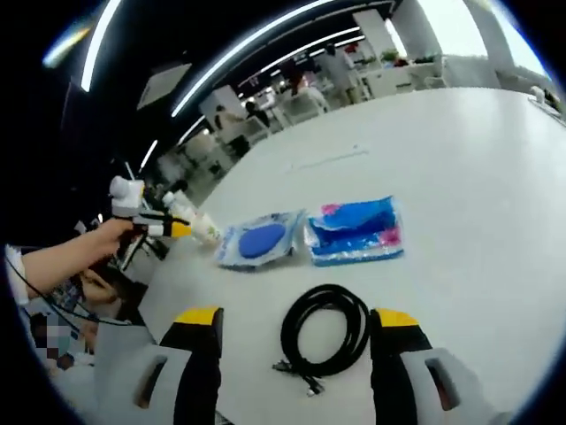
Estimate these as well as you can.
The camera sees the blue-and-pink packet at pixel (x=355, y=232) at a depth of 9.6 in.
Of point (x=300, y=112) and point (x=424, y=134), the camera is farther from point (x=300, y=112).
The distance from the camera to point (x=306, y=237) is 10.4 in.
